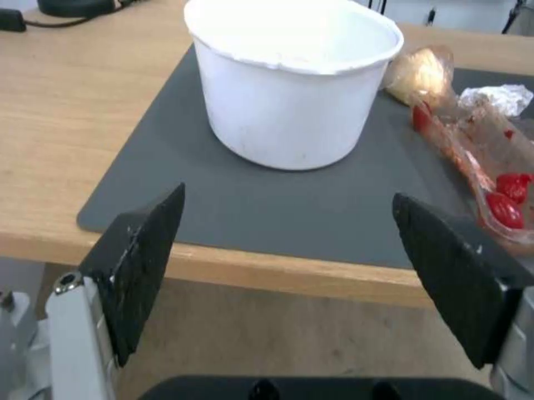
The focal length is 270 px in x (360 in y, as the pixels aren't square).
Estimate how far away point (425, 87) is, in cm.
37.1
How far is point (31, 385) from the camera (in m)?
0.072
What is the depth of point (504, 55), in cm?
59.3
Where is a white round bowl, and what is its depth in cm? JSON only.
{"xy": [292, 68], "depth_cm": 20.2}
